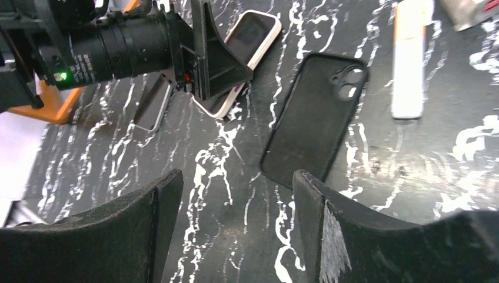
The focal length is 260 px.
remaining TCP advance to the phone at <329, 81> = 14.7 centimeters
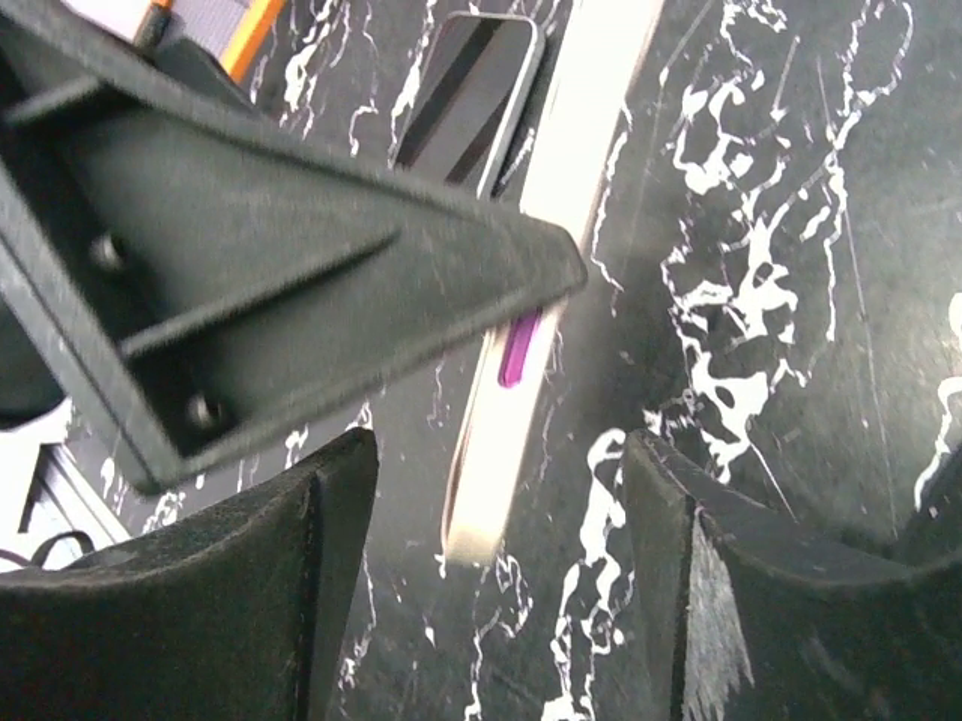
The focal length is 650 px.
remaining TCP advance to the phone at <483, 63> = 23.1 centimeters
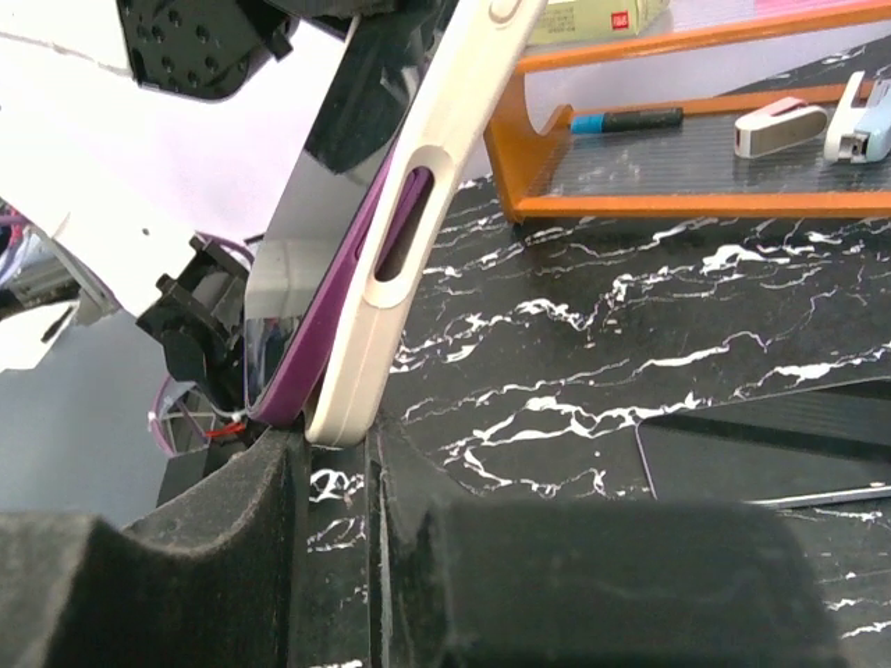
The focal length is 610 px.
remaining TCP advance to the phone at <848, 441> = 7.8 centimeters
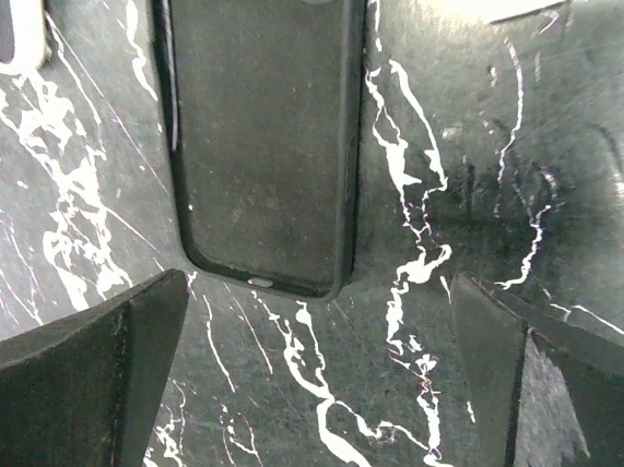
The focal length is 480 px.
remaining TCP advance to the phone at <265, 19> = 7.0 centimeters
